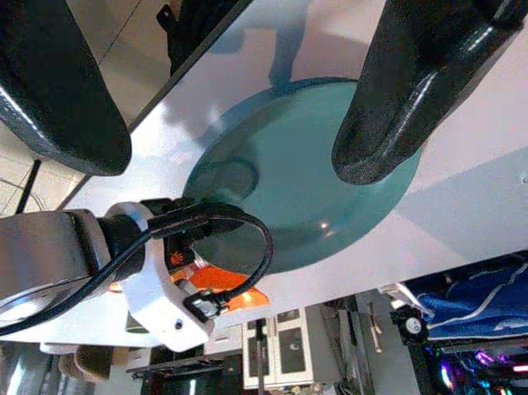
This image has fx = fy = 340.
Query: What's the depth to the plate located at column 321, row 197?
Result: approx. 32.4cm
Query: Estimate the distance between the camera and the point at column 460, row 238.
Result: approx. 55.0cm
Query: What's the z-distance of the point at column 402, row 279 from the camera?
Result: approx. 74.7cm
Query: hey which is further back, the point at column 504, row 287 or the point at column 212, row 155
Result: the point at column 504, row 287
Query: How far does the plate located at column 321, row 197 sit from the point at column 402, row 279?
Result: approx. 53.0cm
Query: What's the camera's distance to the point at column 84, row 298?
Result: approx. 18.8cm
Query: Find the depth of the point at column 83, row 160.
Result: approx. 8.2cm
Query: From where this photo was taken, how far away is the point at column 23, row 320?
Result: approx. 17.7cm
